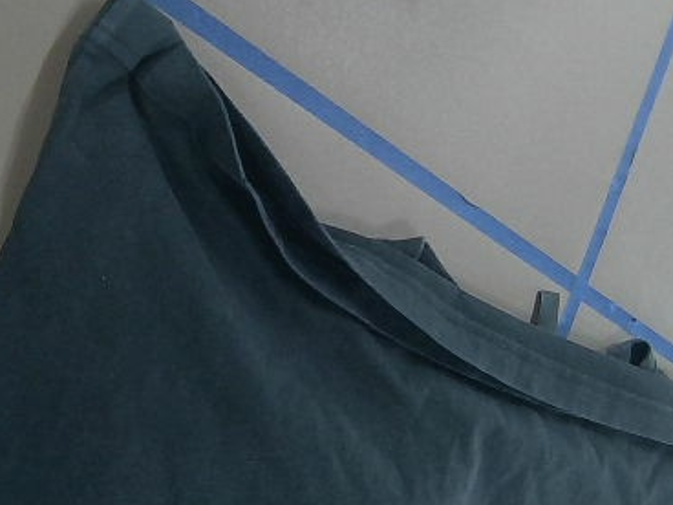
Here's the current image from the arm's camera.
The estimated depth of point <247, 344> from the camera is 14 in.
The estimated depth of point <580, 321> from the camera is 19 in.
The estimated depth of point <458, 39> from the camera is 16 in.
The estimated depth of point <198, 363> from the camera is 13 in.
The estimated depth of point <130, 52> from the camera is 12 in.
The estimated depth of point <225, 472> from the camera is 14 in.
